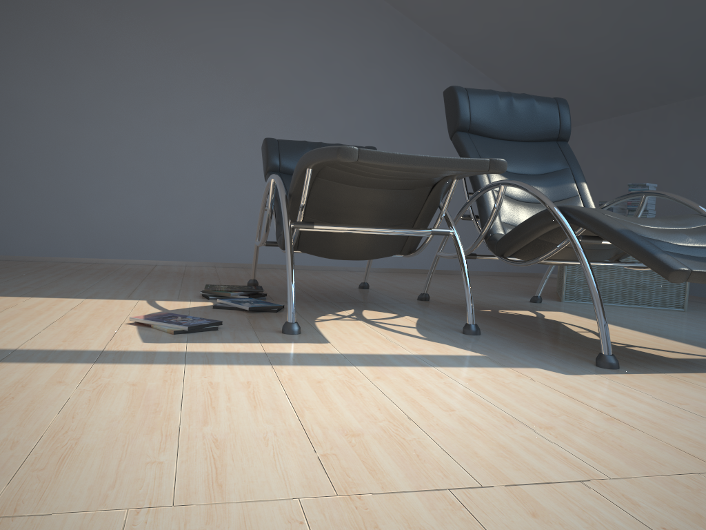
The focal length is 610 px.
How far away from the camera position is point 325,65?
18.3ft

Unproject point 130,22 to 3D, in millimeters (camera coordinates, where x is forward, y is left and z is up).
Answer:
(5160, 1876, 2045)

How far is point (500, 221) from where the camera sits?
3042 mm

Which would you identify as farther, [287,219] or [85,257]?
[85,257]

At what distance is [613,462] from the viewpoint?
46.1 inches

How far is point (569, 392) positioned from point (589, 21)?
3582 mm

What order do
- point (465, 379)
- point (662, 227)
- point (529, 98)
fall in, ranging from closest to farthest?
point (465, 379)
point (662, 227)
point (529, 98)

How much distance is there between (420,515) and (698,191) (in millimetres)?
4412

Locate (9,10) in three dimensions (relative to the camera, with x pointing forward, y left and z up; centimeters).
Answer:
(493, 277, 205)

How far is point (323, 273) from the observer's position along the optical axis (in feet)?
17.6

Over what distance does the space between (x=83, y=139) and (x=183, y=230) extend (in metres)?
1.11

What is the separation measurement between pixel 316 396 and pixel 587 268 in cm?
116

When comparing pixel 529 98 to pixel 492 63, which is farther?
pixel 492 63

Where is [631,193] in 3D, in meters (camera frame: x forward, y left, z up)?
(3.04, -1.39, 0.36)

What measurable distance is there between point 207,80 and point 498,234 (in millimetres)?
3423

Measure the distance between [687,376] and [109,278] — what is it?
342 cm

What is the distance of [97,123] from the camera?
515 centimetres

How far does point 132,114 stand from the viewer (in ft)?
17.1

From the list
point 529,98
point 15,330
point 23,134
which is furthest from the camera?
point 23,134

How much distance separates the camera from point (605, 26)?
4.33m

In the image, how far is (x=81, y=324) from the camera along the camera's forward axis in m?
2.33

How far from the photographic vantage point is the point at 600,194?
5568mm
